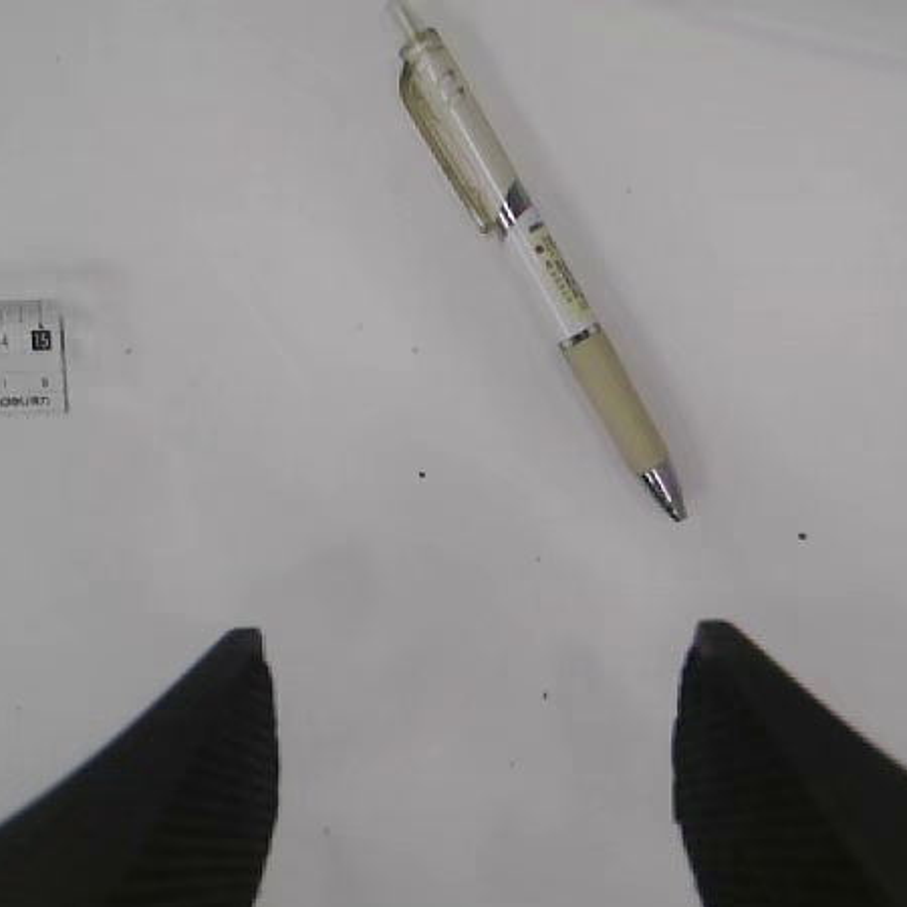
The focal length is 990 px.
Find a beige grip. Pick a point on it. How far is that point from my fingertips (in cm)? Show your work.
Where the fingertips would meet: at (470, 654), depth ~ 12.1 cm
Beige grip: at (593, 361), depth ~ 24.7 cm
Ahead = object depth - fingertip depth = 24.7 - 12.1 = 12.6 cm
Right of the fingertips ~ 2.9 cm
Down from the fingertips ~ -4.7 cm
Straight-line distance = sqrt(ahead**2 + right**2 + down**2) = sqrt(12.6**2 + 2.9**2 + (-4.7)**2) = 13.8 cm
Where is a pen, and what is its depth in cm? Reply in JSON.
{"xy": [442, 105], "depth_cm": 24.2}
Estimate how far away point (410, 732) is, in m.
0.269
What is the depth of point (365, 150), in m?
0.253
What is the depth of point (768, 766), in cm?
8.9
